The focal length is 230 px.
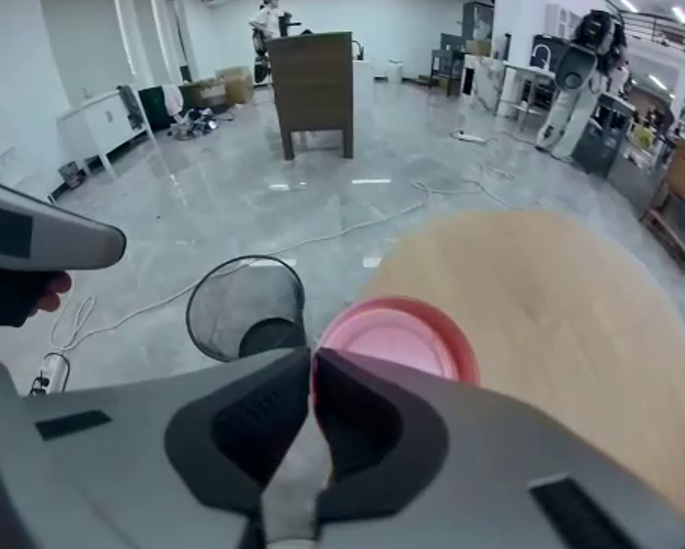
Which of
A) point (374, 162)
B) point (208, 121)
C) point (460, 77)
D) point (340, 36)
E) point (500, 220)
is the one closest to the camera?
point (500, 220)

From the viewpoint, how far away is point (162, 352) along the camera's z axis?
0.563m

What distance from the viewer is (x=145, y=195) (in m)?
1.111

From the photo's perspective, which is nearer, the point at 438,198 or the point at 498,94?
the point at 438,198

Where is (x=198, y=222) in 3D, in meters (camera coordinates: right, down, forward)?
(-0.683, -0.232, 0.930)

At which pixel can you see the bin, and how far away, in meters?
(249,305), 0.685 meters

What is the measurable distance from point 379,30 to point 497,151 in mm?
4593

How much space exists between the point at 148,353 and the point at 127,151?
2915 millimetres

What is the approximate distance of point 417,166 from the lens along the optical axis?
4.164 ft

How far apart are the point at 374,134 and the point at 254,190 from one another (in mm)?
1137

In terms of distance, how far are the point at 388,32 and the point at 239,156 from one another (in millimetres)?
5086

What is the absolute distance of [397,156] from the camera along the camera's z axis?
4.442 feet

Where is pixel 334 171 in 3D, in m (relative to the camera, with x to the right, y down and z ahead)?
(-0.039, -0.593, 1.220)

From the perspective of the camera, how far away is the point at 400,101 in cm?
252.2

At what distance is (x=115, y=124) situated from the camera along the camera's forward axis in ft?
4.573

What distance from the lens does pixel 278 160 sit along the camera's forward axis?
1.325 m

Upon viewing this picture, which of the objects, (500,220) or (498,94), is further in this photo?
(498,94)

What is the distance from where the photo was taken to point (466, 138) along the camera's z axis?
1590 mm

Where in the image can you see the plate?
[402,338]
